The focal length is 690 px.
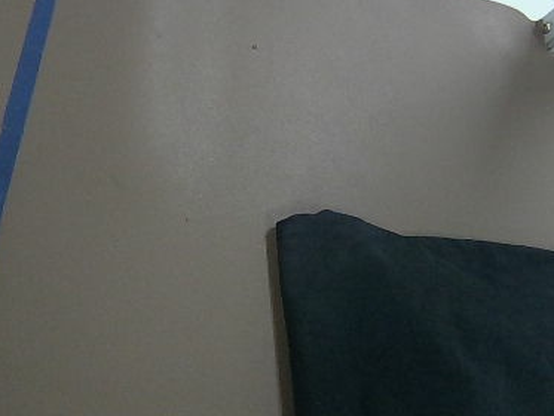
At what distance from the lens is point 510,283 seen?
0.43 metres

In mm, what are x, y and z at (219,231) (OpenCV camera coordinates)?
(-30, 12, 366)

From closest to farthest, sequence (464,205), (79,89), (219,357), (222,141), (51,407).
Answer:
(51,407) < (219,357) < (79,89) < (222,141) < (464,205)

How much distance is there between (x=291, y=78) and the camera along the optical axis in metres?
0.43

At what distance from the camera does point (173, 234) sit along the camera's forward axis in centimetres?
35.4

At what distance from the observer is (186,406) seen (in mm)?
325

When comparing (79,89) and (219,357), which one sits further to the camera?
(79,89)

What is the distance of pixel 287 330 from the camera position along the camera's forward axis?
1.182 feet

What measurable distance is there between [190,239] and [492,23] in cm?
31.8

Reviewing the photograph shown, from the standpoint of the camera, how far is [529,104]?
51.1cm

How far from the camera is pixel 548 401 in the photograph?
1.311 feet

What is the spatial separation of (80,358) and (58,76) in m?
0.14

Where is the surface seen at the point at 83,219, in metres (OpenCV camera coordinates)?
(-0.092, 0.005, 0.338)

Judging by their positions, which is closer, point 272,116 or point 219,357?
point 219,357

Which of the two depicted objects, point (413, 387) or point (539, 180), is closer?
point (413, 387)

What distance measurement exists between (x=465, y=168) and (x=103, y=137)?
239mm

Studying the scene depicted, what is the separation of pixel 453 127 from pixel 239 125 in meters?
0.16

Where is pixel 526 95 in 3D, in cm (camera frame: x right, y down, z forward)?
(19.0, -8.6, 51.4)

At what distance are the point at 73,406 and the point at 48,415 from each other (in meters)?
0.01

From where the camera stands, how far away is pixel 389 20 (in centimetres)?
48.2

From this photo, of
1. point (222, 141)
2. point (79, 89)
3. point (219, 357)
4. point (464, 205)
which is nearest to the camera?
point (219, 357)

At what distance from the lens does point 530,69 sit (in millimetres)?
528

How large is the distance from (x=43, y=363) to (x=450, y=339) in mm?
213
